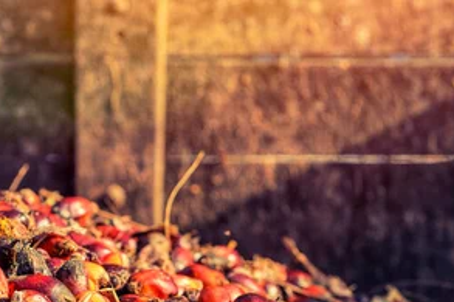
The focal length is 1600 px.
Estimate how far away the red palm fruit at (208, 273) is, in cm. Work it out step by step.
Edge pixels: (186, 267), (225, 284)
Actual size: about 2.8 cm
Size in pixels = sqrt((225 - 186)^2 + (284 - 267)^2) = 43 px
Distance = focal length * actual size / size in pixels = 1600 * 2.8 / 43 = 104.2 cm
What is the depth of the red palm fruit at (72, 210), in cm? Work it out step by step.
Edge pixels: (52, 210), (99, 210)
Actual size: about 3.4 cm
Size in pixels = 99 - 52 = 47 px
Distance = focal length * actual size / size in pixels = 1600 * 3.4 / 47 = 115.7 cm
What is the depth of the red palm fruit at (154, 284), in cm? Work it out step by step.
Edge pixels: (128, 282), (179, 289)
Actual size: about 3.2 cm
Size in pixels = sqrt((179 - 128)^2 + (289 - 282)^2) = 51 px
Distance = focal length * actual size / size in pixels = 1600 * 3.2 / 51 = 100.4 cm
